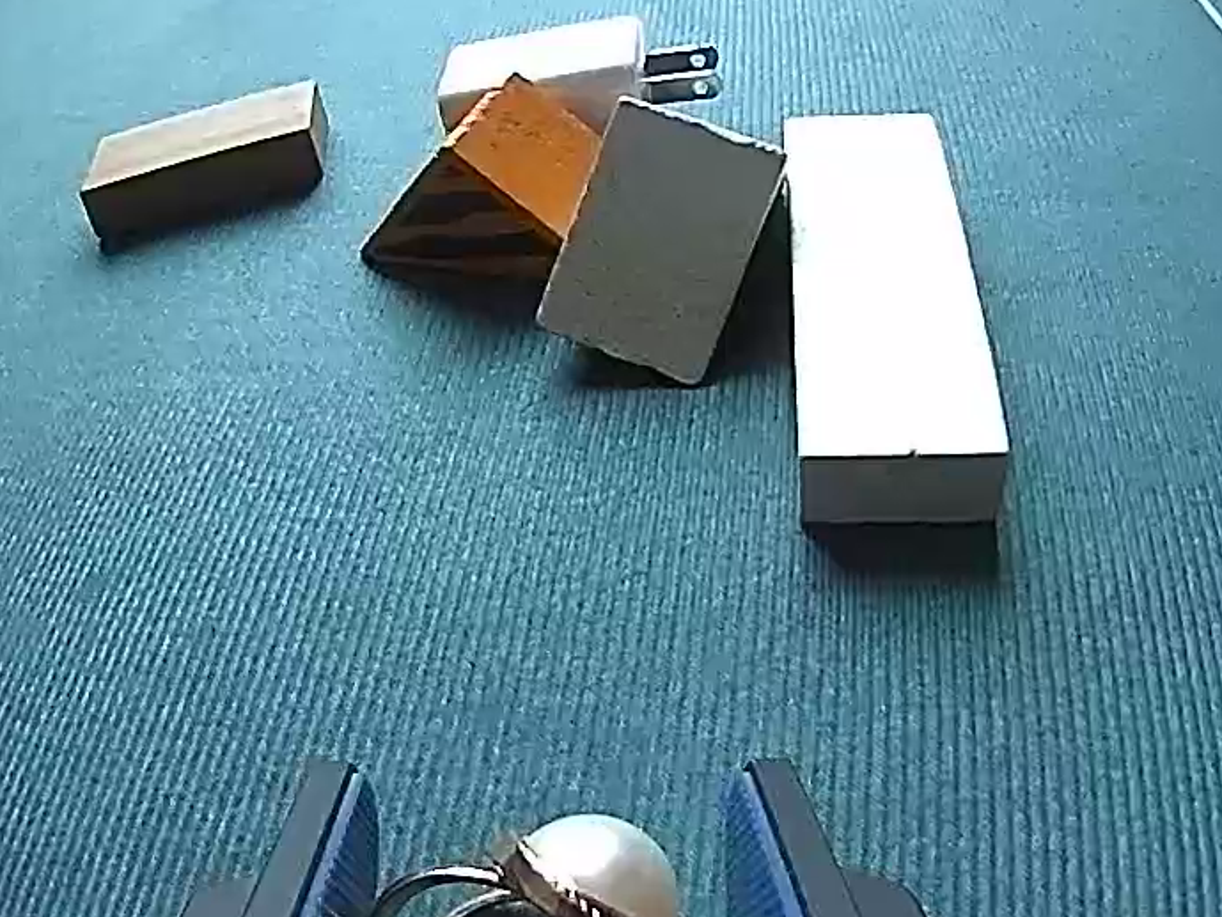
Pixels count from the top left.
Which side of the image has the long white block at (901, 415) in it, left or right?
Right

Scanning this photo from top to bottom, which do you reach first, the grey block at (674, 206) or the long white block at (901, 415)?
The grey block

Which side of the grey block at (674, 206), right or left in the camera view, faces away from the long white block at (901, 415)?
Left

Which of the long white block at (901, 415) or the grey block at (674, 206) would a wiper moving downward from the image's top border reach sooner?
The grey block

